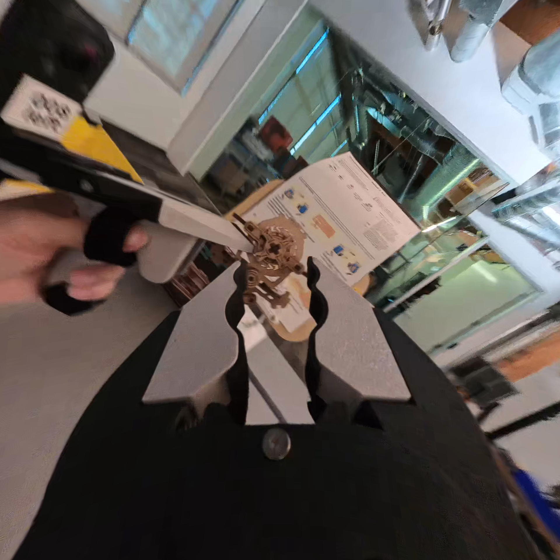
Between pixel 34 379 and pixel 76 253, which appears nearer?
pixel 76 253

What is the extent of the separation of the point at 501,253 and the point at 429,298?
1286 millimetres

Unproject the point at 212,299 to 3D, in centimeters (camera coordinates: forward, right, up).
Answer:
(9.9, -2.8, -0.8)

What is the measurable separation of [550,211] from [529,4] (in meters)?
1.812

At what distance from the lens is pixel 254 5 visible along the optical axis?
255.5 cm

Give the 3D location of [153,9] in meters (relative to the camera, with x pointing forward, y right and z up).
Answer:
(2.148, -1.159, 2.471)

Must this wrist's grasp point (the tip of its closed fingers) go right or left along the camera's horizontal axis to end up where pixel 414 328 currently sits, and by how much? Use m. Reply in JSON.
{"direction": "right", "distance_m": 2.364}

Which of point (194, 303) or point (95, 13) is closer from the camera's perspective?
point (194, 303)

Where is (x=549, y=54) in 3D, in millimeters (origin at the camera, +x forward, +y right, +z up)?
(1623, 1863, 1561)

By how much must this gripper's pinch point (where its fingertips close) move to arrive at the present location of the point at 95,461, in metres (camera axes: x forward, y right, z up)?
(-0.102, -0.038, -0.052)

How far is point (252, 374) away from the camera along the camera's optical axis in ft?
1.793

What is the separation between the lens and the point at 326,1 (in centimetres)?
249.3

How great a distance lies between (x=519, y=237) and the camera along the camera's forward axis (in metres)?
3.109

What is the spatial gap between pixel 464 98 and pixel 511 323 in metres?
2.926

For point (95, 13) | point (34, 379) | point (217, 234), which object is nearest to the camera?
point (217, 234)

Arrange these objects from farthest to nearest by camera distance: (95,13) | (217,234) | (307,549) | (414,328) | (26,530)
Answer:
(414,328) → (95,13) → (26,530) → (217,234) → (307,549)

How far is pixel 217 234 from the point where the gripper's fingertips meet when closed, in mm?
43

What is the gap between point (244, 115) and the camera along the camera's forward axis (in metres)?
3.177

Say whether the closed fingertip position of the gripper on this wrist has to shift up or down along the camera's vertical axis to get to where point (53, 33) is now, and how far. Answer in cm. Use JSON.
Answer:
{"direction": "up", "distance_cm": 12.1}

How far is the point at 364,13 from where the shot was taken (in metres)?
2.385

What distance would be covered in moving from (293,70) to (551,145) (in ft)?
11.214

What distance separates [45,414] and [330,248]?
0.501m

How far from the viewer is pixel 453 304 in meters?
3.864

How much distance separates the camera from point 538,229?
8.716 feet

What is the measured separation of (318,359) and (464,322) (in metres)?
4.541

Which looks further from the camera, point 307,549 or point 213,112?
point 213,112

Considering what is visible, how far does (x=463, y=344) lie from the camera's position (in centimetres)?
346.0
